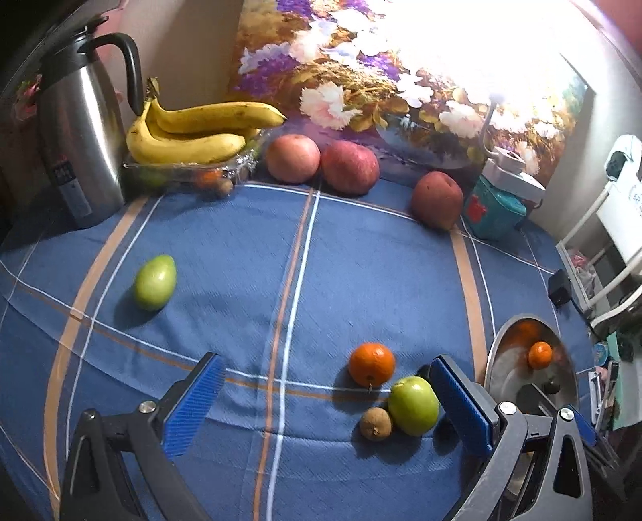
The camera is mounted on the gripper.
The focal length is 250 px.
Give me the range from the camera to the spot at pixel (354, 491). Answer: The depth is 14.0 cm.
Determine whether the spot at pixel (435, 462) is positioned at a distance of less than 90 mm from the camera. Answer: No
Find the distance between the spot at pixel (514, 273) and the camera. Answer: Maybe 31.6 cm.
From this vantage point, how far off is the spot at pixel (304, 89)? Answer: The camera is 26.6 cm from the spot at pixel (304, 89).
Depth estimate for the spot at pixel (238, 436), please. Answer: Maybe 15.0 cm.
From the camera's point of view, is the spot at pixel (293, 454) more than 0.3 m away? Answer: No
